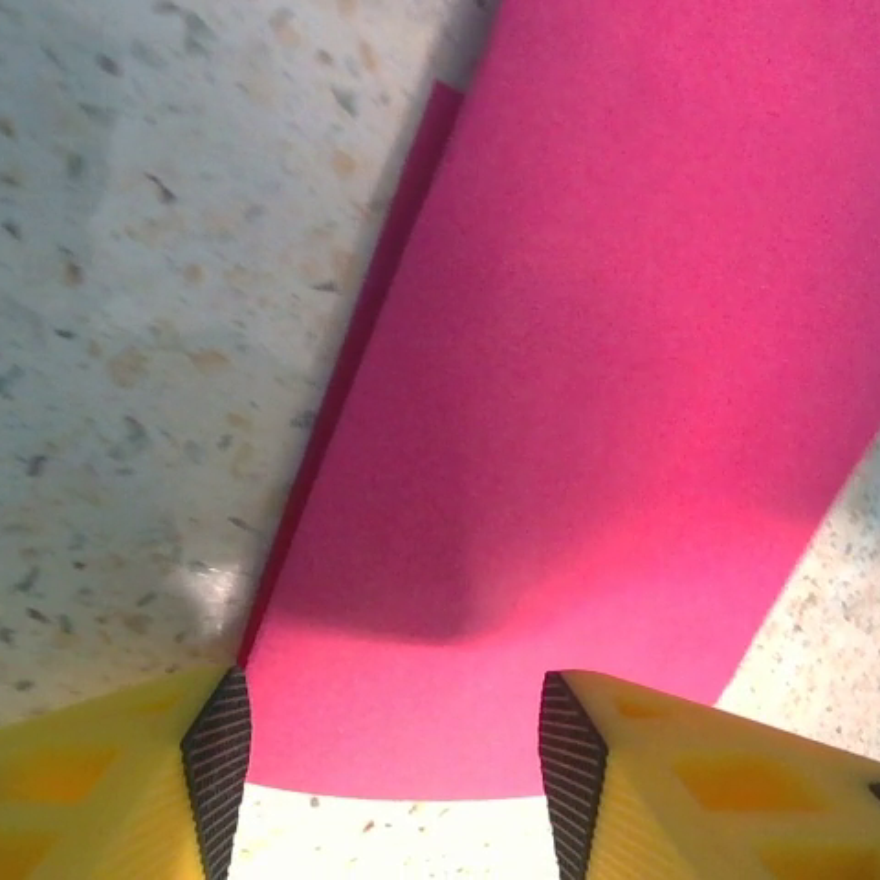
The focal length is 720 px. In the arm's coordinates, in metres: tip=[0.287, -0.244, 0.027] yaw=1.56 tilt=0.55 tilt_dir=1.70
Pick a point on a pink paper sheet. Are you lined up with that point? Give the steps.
Pink paper sheet: at (688, 255)
Where the gripper would land: (344, 639)
Offset right in the picture ~ 0.055 m
Offset up in the picture ~ 0.052 m
Picture right, in the arm's axes = (cos(yaw), sin(yaw)) = (cos(1.56), sin(1.56)) = (0.011, 1.000)
Picture up, in the arm's axes = (-sin(yaw), cos(yaw)) = (-1.000, 0.011)
Move = offset right * picture right + offset up * picture up = 0.055 * (0.011, 1.000) + 0.052 * (-1.000, 0.011) = (-0.051, 0.056) m
Target = tip + move = (0.287, -0.244) + (-0.051, 0.056) = (0.236, -0.188) m
Length of the move = sqrt((-0.051)**2 + 0.056**2) = 0.076 m
Lined up (within 0.02 m)? 0.076 >= 0.02, so no
